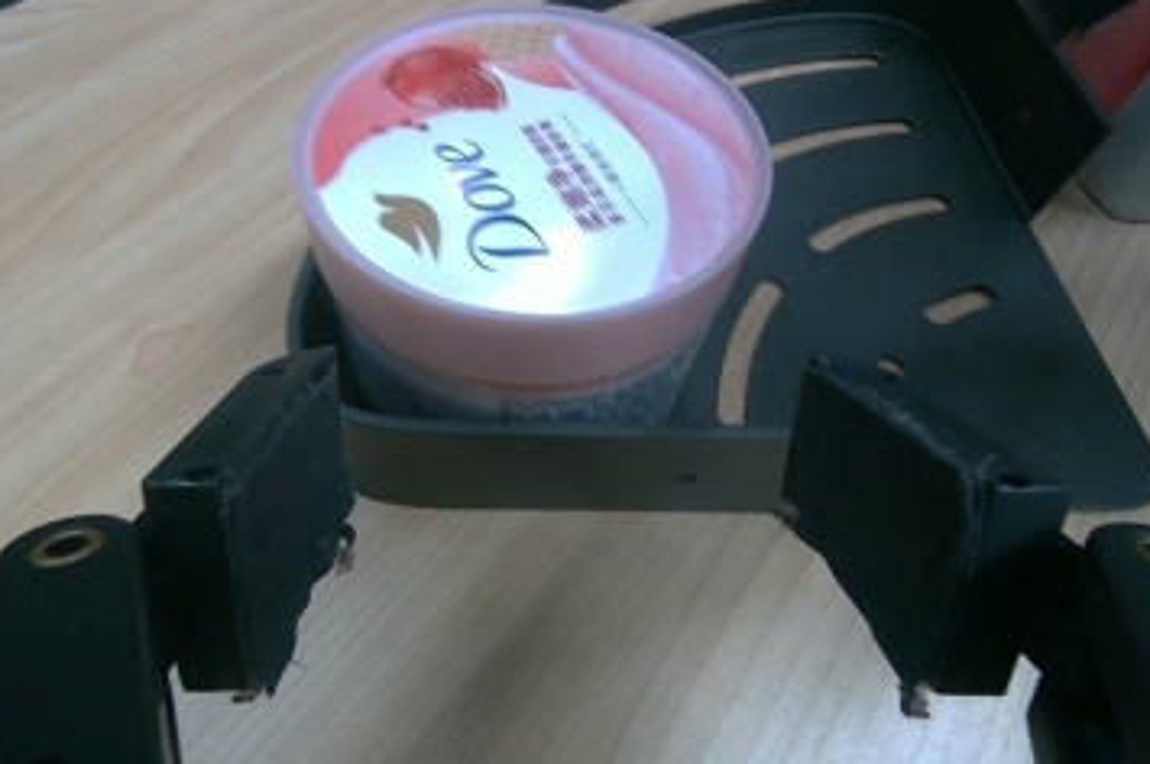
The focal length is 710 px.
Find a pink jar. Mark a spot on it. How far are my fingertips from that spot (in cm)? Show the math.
Where the fingertips would meet: pixel (562, 422), depth ≈ 11.4 cm
Pink jar: pixel (532, 150), depth ≈ 14.0 cm
Ahead = object depth - fingertip depth = 14.0 - 11.4 = 2.6 cm
Right of the fingertips ≈ -0.4 cm
Down from the fingertips ≈ -5.3 cm
Distance = sqrt(ahead^2 + right^2 + down^2) = sqrt(2.6^2 + (-0.4)^2 + (-5.3)^2) = 5.9 cm
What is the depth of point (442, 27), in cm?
16.4
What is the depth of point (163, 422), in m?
0.188
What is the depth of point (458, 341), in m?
0.124
